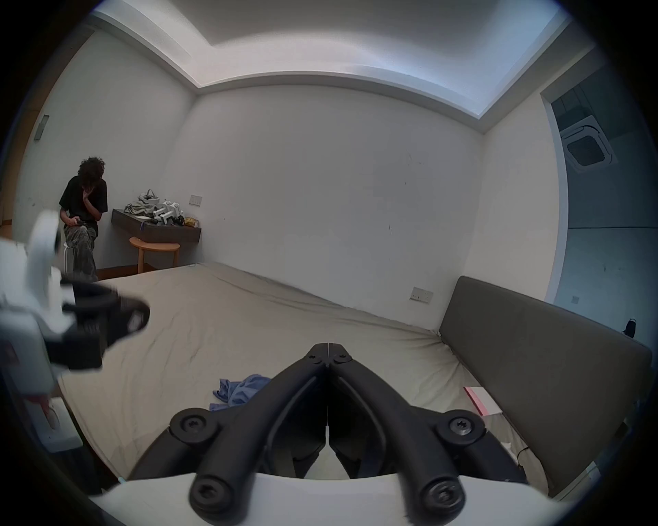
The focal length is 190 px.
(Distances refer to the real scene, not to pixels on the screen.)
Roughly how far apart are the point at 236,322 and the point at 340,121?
64.39 inches

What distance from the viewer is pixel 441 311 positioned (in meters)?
1.366

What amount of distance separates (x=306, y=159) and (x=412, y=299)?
4.552 feet

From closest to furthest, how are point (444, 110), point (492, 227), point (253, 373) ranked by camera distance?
point (253, 373)
point (492, 227)
point (444, 110)

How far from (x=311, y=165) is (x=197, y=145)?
1366mm

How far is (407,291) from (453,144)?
1.326 m

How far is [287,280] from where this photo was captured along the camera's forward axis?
1.511 metres

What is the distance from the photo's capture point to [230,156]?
1484 mm

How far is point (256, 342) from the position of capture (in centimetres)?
70.8

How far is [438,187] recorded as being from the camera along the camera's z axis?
1.296 metres

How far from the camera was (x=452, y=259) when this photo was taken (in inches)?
52.20

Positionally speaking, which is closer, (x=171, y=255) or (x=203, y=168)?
(x=171, y=255)

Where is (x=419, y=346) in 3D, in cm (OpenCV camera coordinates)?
(55.8, 51.7, 105.1)

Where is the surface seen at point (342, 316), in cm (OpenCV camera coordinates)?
(8.5, 34.8, 123.6)

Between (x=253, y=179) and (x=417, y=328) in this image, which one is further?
(x=253, y=179)

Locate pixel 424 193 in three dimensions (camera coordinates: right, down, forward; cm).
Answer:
(73.2, -53.8, 131.9)

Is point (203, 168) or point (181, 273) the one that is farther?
point (203, 168)

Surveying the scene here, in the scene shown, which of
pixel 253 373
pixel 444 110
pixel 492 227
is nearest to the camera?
pixel 253 373

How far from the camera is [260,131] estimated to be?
1.428 m

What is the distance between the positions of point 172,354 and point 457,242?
5.893 ft

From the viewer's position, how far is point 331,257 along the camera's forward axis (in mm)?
1452

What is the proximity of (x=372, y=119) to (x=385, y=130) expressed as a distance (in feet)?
0.487

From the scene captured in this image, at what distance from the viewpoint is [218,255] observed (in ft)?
5.186
